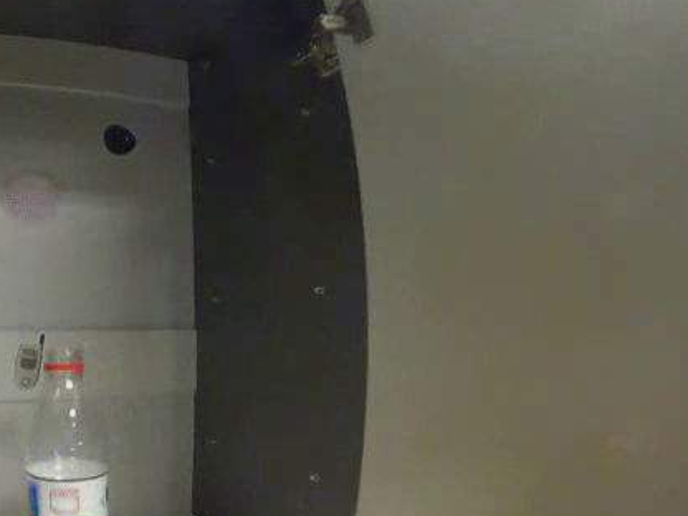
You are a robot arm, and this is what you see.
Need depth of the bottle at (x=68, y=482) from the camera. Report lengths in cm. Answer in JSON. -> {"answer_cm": 30.4}
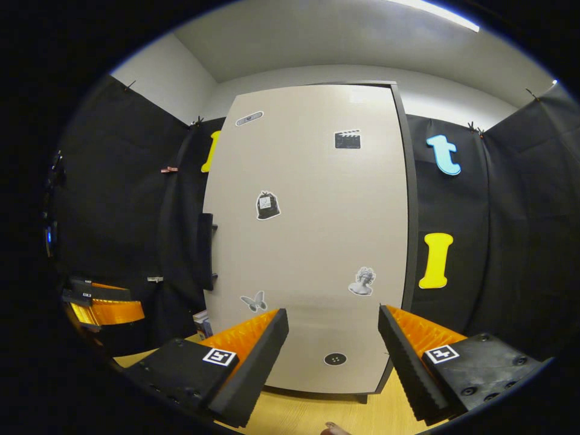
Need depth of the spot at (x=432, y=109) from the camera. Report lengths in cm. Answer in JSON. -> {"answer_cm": 73.3}
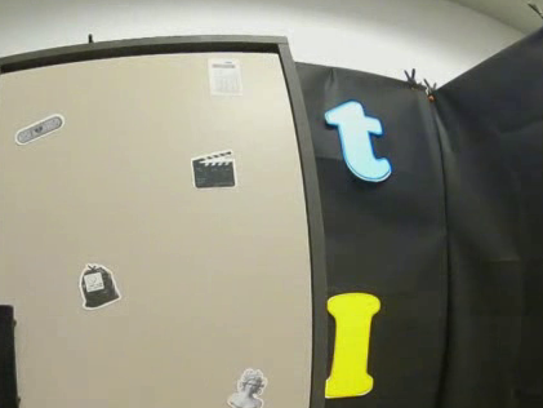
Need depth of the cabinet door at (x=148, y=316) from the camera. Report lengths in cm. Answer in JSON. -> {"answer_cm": 37.0}
